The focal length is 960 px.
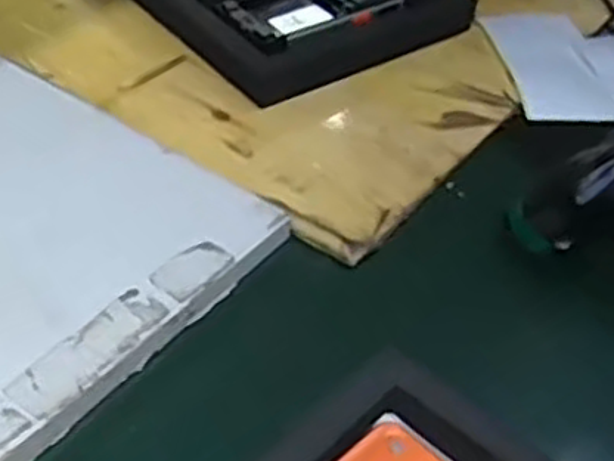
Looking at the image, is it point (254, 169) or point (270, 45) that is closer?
point (254, 169)

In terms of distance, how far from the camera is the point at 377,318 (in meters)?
0.578

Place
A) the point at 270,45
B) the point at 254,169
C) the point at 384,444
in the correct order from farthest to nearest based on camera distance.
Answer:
the point at 270,45, the point at 254,169, the point at 384,444

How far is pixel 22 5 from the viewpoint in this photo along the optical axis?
2.605 ft

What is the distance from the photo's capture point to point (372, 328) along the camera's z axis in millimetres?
573

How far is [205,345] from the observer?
0.530m

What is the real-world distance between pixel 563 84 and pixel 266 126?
24.0 centimetres

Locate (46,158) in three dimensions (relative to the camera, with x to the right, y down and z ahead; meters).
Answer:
(-0.172, -0.047, 0.615)

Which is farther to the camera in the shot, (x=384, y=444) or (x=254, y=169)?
(x=254, y=169)

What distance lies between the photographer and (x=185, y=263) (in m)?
0.563

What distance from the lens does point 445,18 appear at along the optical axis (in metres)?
0.796

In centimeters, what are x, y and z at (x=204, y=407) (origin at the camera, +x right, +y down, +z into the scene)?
(-5.5, 9.4, 50.8)

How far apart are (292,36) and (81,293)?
31.1cm

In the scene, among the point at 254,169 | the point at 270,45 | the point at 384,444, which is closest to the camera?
the point at 384,444

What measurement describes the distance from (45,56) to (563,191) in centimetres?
40.7

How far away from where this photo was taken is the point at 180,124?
0.682 metres

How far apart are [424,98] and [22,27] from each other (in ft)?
1.094

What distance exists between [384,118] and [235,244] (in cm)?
19.2

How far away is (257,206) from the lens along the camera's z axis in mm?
604

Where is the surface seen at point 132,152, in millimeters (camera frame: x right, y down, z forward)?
(-119, -52, 637)

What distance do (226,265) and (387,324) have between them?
102 millimetres

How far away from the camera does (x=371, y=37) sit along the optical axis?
0.764 m

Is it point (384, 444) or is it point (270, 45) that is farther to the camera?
point (270, 45)
